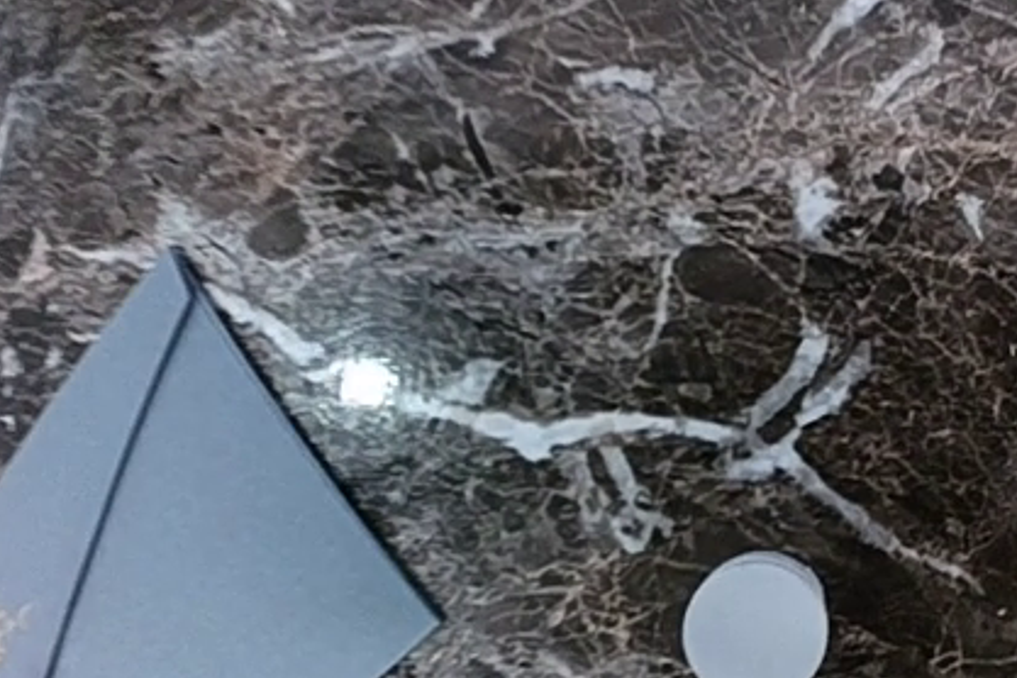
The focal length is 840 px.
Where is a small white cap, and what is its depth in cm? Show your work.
Location: (757, 630)
Edges: (684, 628), (827, 628)
Apparent size = 827 − 684 = 143 px
Actual size ≈ 2.3 cm
Depth = focal length × actual size / apparent size = 840 × 2.3 / 143 = 13.5 cm
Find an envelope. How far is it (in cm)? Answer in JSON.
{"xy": [167, 596], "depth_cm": 17.1}
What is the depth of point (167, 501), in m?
0.17
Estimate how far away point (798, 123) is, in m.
0.15
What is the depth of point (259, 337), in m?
0.17
